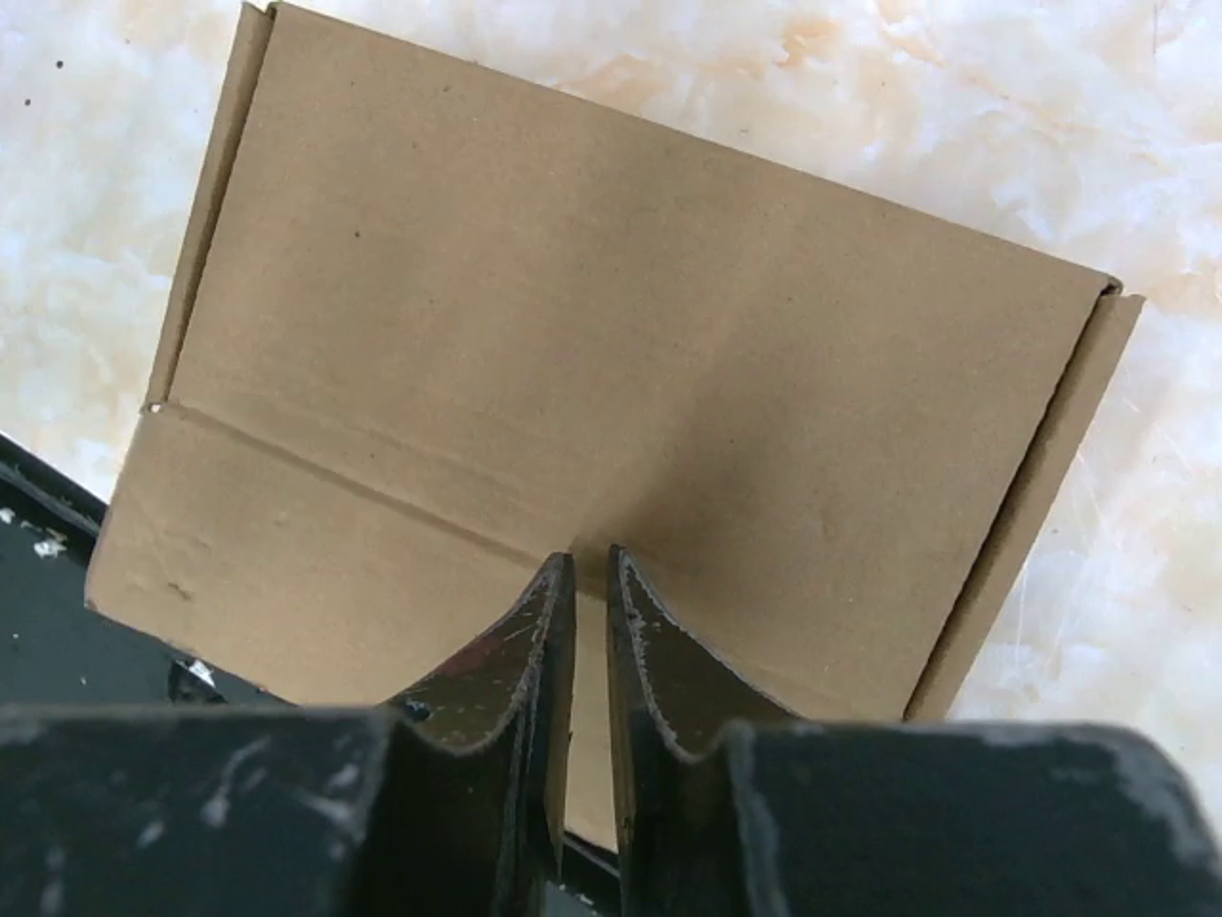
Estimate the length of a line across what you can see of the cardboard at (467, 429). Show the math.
Actual span ≈ 18.1 cm
Opposite edges: (166, 328), (997, 607)
Span in pixels = sqrt((997 - 166)^2 + (607 - 328)^2) = 877 px
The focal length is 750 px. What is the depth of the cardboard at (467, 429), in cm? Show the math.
Depth = focal length * actual span / span in pixels = 750 * 18.1 / 877 = 15.5 cm
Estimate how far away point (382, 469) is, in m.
0.159
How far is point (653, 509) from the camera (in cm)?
14.9
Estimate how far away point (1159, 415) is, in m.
0.177
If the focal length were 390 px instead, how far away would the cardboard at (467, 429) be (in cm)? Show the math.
Depth = focal length * actual span / span in pixels = 390 * 18.1 / 877 = 8.0 cm
